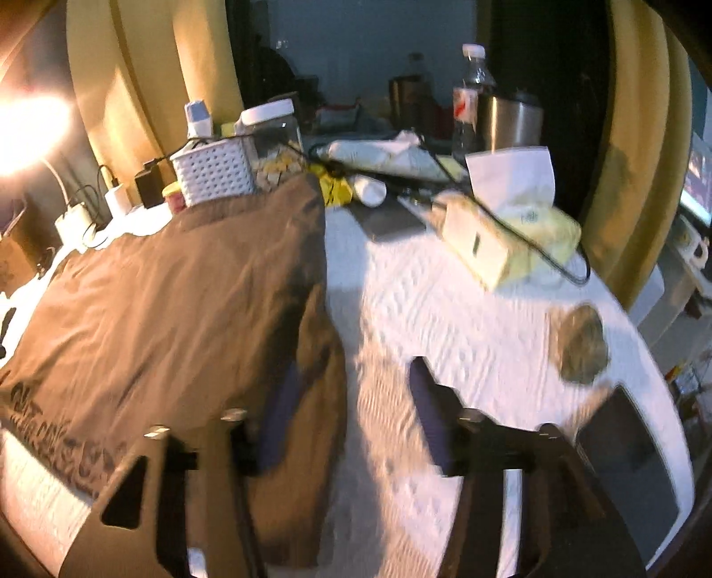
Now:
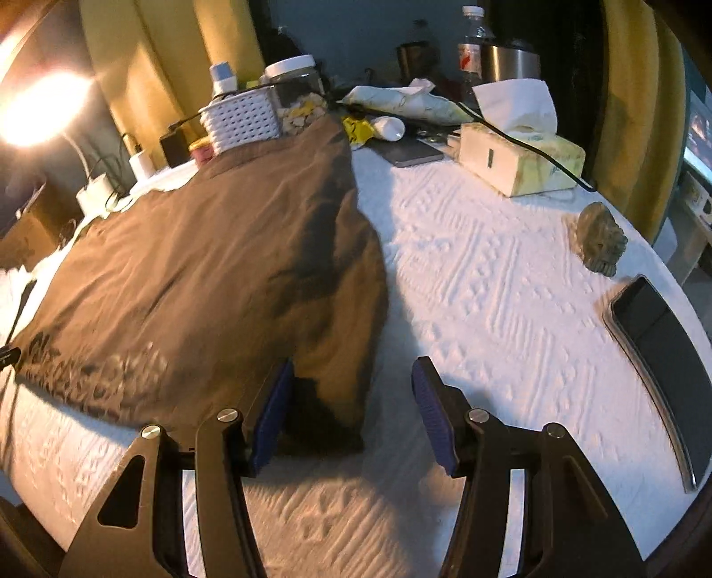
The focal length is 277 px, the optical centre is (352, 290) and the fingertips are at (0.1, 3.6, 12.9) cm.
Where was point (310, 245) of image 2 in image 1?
[272, 360]
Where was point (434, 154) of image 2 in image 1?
[416, 225]
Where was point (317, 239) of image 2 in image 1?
[278, 353]
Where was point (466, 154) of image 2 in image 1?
[450, 231]
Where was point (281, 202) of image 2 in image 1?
[246, 293]
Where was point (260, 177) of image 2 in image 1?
[230, 244]
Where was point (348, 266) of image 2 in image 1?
[307, 391]
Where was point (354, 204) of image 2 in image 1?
[321, 304]
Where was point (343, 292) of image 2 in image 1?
[301, 423]
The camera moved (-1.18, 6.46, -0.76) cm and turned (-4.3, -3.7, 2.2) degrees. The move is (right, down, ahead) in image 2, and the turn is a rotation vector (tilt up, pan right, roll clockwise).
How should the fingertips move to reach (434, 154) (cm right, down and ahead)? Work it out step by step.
In image 1: (416, 225)
Lens distortion: too large to triangulate
Depth by eye ~ 28.0 cm
Right of the camera ~ 9.4 cm
Down from the camera ~ -15.6 cm
From the fingertips = (right, down, depth) - fingertips = (9.4, -15.6, 28.0) - (0.1, 3.6, 12.9) = (9.3, -19.2, 15.1) cm
Between the fingers? no
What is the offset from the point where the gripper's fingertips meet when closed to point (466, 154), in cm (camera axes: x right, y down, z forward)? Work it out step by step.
In image 1: (450, 231)
Lens distortion: too large to triangulate
Depth by eye ~ 25.0 cm
Right of the camera ~ 12.1 cm
Down from the camera ~ -14.5 cm
From the fingertips = (right, down, depth) - fingertips = (12.1, -14.5, 25.0) - (0.1, 3.6, 12.9) = (12.0, -18.1, 12.1) cm
Between the fingers? no
